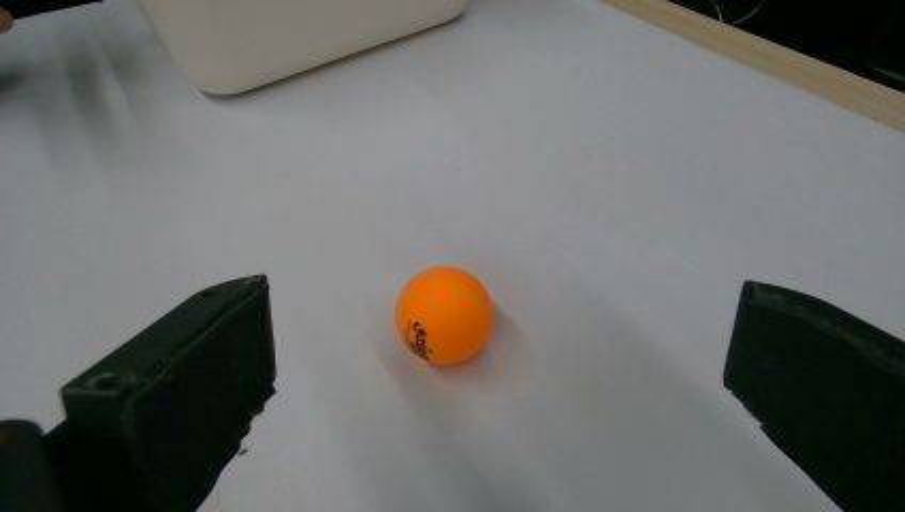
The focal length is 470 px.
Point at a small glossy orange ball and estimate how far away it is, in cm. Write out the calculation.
Pixel: (447, 314)
Edges: (422, 272), (466, 360)
Size in the image = sqrt((466 - 422)**2 + (360 - 272)**2) = 98 px
Actual size ~ 3.9 cm
Distance = focal length * actual size / size in the image = 470 * 3.9 / 98 = 18.7 cm
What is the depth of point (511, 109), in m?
0.32
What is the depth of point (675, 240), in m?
0.24
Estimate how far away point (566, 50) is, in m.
0.37
